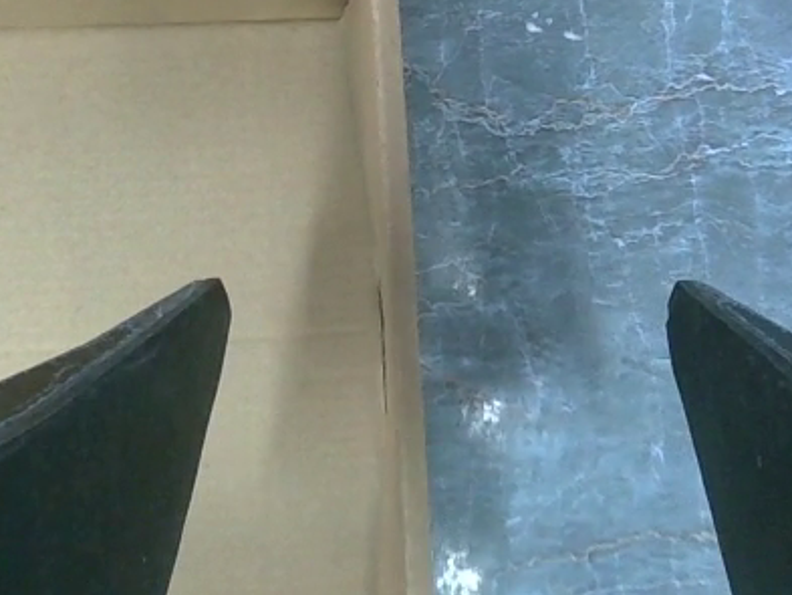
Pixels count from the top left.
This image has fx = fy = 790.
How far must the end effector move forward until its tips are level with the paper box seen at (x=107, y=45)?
0.075 meters
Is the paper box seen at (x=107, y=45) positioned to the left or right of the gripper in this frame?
left
